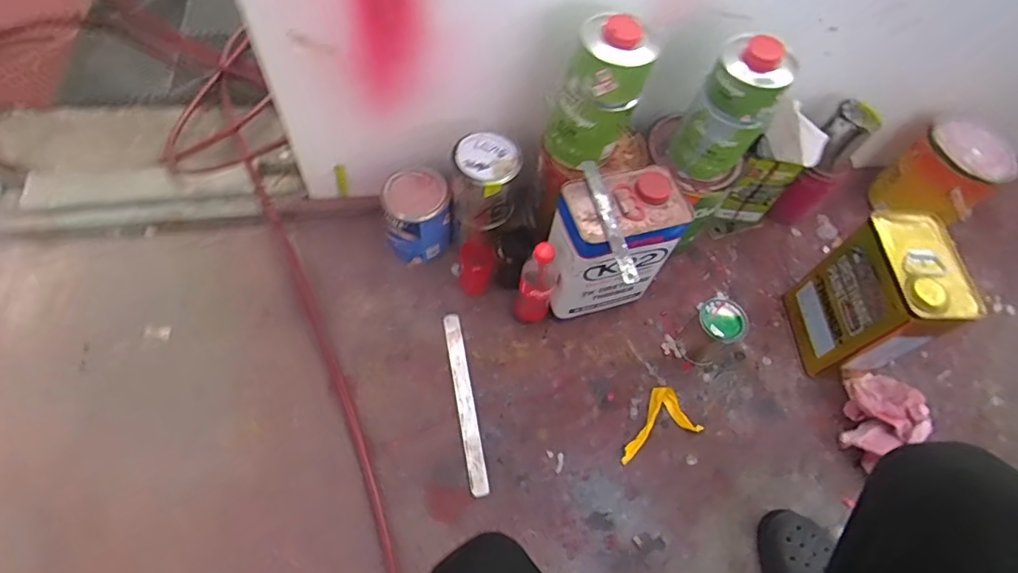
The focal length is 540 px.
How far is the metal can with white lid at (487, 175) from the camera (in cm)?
83.7
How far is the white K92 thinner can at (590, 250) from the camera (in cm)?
84.5
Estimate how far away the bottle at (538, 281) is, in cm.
83.4
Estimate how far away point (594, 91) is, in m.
0.702
